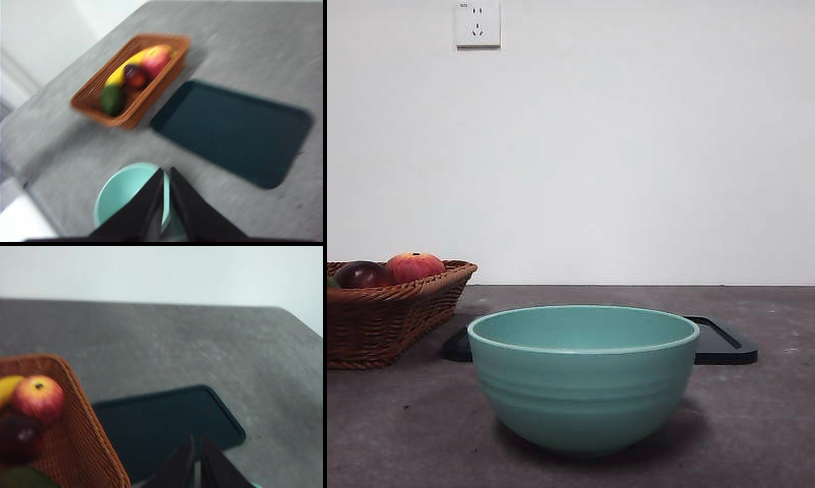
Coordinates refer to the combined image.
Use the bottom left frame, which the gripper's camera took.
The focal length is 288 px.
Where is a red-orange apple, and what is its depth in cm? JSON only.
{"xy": [37, 399], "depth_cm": 39.5}
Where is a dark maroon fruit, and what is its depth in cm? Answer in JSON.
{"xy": [17, 438], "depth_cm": 35.6}
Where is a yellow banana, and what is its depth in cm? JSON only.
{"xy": [2, 393], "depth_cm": 41.3}
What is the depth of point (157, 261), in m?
0.796
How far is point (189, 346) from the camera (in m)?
0.764
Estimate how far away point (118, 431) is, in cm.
48.3
